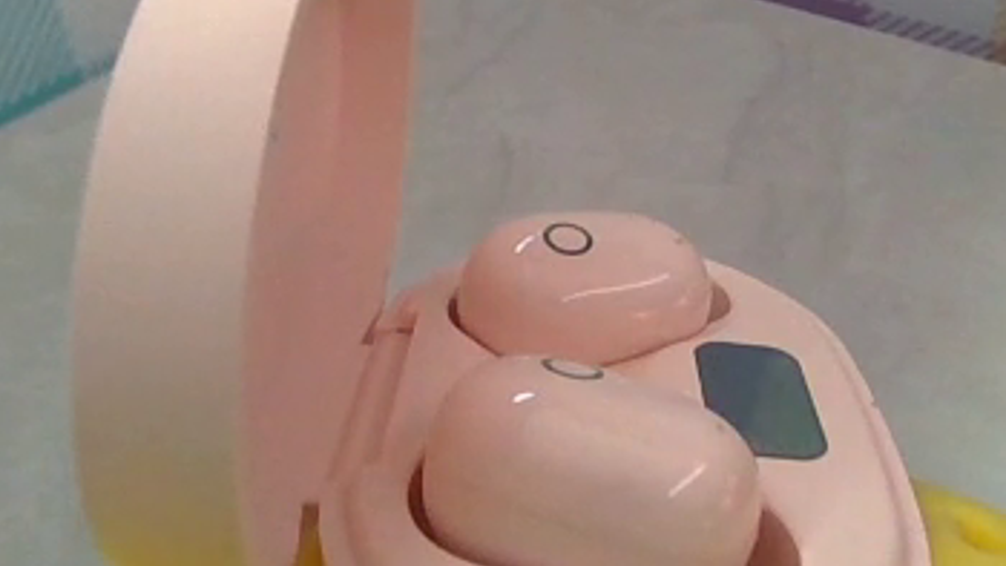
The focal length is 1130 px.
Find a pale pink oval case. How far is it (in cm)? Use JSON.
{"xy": [225, 70], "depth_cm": 5.3}
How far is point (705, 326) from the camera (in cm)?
9.2
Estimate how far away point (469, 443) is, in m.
0.066
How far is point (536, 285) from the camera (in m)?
0.087
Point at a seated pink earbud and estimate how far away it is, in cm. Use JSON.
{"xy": [590, 285], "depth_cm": 8.8}
